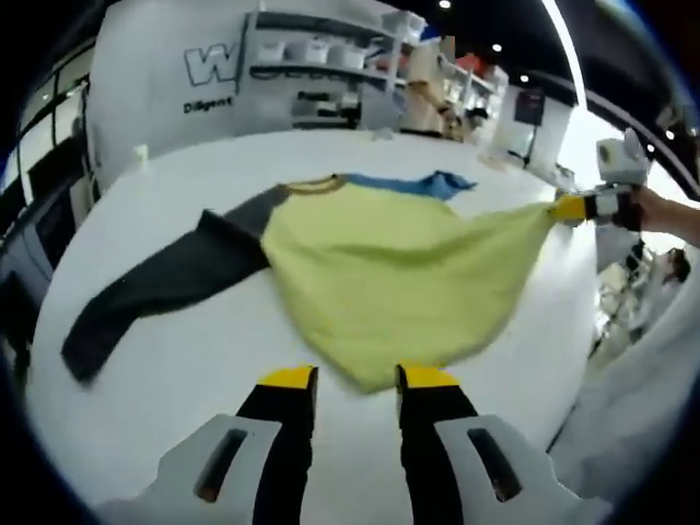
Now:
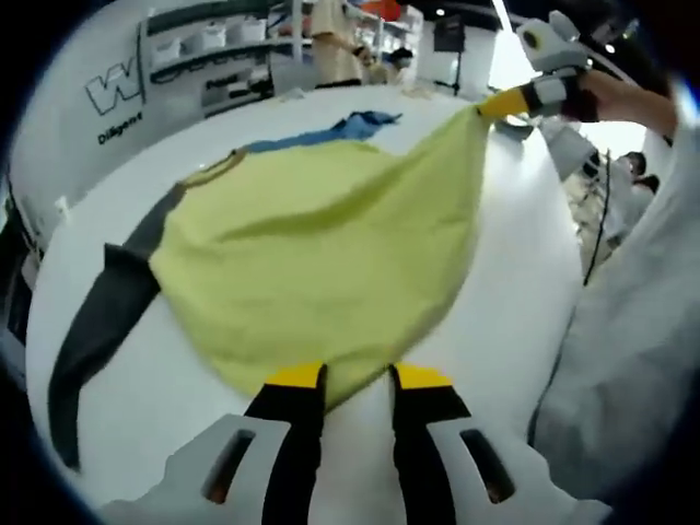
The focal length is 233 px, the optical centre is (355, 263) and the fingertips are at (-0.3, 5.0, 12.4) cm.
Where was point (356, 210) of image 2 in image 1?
[433, 260]
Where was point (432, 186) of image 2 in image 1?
[496, 259]
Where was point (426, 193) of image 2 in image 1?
[490, 263]
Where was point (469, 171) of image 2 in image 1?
[525, 255]
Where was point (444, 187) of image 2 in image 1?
[505, 262]
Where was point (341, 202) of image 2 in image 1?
[425, 251]
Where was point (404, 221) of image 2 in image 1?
[469, 279]
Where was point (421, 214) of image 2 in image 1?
[480, 278]
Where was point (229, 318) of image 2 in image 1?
[328, 310]
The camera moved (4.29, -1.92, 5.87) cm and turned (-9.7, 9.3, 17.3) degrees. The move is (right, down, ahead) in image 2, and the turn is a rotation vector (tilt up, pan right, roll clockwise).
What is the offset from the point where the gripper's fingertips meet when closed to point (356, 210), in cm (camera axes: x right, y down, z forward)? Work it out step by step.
In image 1: (433, 260)
Lens distortion: too large to triangulate
Depth by eye ≈ 21.3 cm
Right of the camera = (x - centre x) * depth / focal length = (356 - 355) * 21.3 / 233 = 0.1 cm
Down from the camera = (y - centre y) * depth / focal length = (210 - 263) * 21.3 / 233 = -4.8 cm
From the fingertips = (right, down, depth) - fingertips = (0.1, -4.8, 21.3) - (-0.3, 5.0, 12.4) = (0.4, -9.8, 8.9) cm
Would the fingertips close on that exact spot? no
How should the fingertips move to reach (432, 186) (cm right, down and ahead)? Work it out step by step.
In image 1: (496, 259)
Lens distortion: too large to triangulate
Depth by eye ≈ 18.9 cm
Right of the camera ≈ 6.8 cm
Down from the camera ≈ -6.7 cm
From the fingertips = (right, down, depth) - fingertips = (6.8, -6.7, 18.9) - (-0.3, 5.0, 12.4) = (7.1, -11.7, 6.5) cm
Would the fingertips close on that exact spot? no
